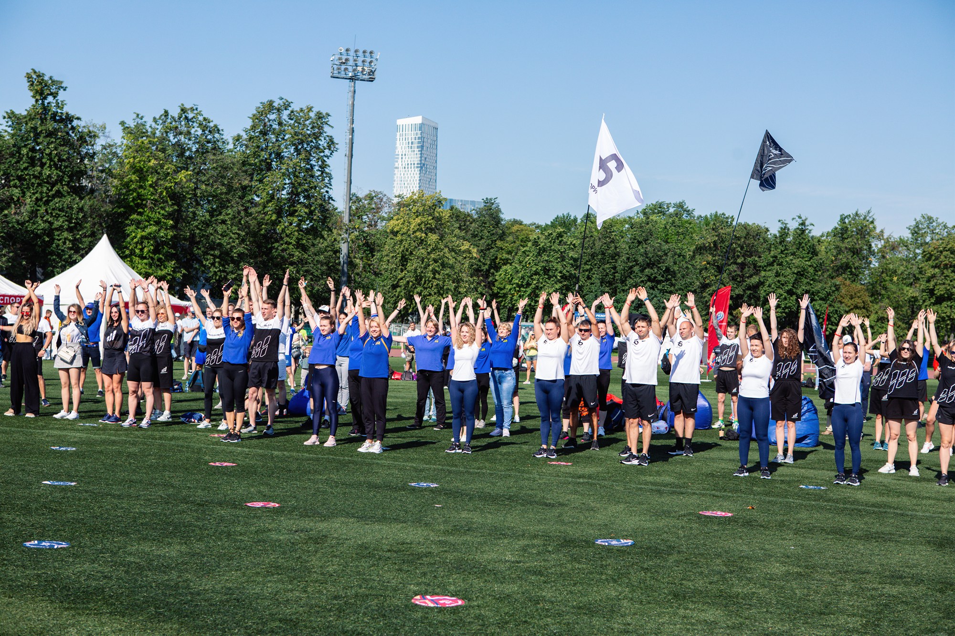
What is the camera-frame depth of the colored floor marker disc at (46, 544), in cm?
581.8
